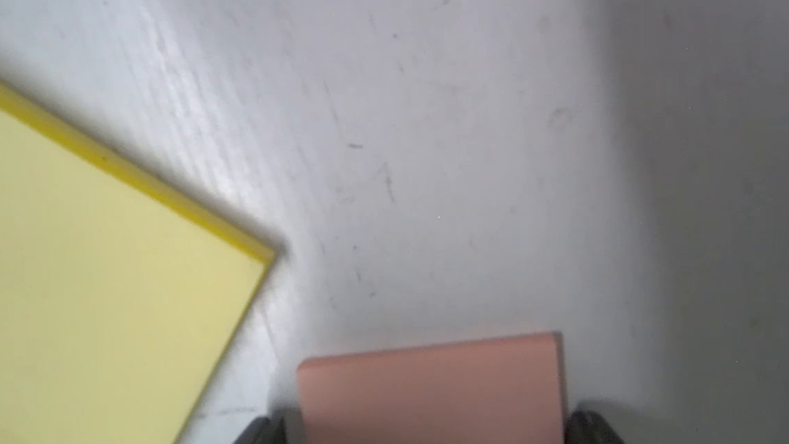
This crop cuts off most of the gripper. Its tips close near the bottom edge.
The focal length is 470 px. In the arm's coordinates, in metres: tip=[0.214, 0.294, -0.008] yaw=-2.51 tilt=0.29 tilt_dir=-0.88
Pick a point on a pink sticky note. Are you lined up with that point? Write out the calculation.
Pink sticky note: at (433, 426)
Where the gripper would land: (419, 440)
Gap right in the picture ≈ 0.003 m
Gap up in the picture ≈ 0.015 m
Picture right, in the arm's axes = (cos(yaw), sin(yaw)) = (cos(-2.51), sin(-2.51)) = (-0.807, -0.590)
Picture up, in the arm's axes = (-sin(yaw), cos(yaw)) = (0.590, -0.807)
Move = gap right * picture right + gap up * picture up = 0.003 * (-0.807, -0.590) + 0.015 * (0.590, -0.807) = (0.006, -0.014) m
Target = tip + move = (0.214, 0.294) + (0.006, -0.014) = (0.220, 0.280) m
Distance to move = sqrt(0.006^2 + (-0.014)^2) = 0.015 m
Lined up (within 0.02 m)? 0.015 < 0.02, so yes
